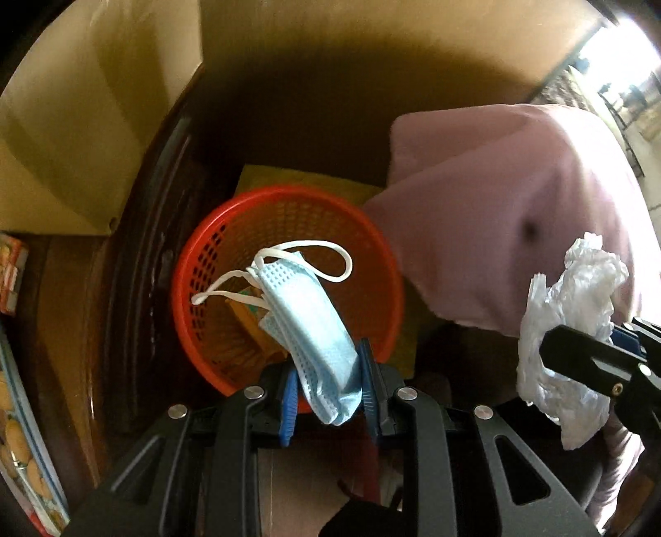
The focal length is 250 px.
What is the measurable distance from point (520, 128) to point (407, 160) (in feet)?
0.450

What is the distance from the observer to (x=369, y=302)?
281 mm

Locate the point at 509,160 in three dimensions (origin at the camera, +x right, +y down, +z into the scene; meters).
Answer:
(0.128, -0.088, 0.135)

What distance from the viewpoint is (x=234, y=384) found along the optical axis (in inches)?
7.88

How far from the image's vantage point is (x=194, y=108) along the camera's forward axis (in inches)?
8.28

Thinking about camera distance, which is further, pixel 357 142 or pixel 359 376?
pixel 357 142

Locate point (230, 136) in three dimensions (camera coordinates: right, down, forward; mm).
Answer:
(-172, -246, 352)

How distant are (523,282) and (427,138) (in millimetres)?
168

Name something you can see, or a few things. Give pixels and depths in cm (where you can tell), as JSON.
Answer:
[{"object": "dark wooden cabinet", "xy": [136, 248], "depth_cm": 17.0}, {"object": "wooden wall panel", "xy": [331, 62]}, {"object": "white plastic bag", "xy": [566, 314]}, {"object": "red mesh basket", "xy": [289, 219]}, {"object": "folded blue face mask", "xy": [306, 314], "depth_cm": 9.7}]

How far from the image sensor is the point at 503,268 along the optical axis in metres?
0.170

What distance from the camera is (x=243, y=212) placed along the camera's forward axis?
0.799 ft

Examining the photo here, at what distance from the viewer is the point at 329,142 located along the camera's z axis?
37.2 centimetres

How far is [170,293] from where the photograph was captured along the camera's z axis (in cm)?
24.1

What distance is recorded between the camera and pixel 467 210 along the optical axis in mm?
177

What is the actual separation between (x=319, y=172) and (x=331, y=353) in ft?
1.426

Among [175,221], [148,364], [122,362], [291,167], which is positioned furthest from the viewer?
[291,167]

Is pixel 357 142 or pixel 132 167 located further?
pixel 357 142

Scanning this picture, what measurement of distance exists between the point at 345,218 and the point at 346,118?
18.2 cm
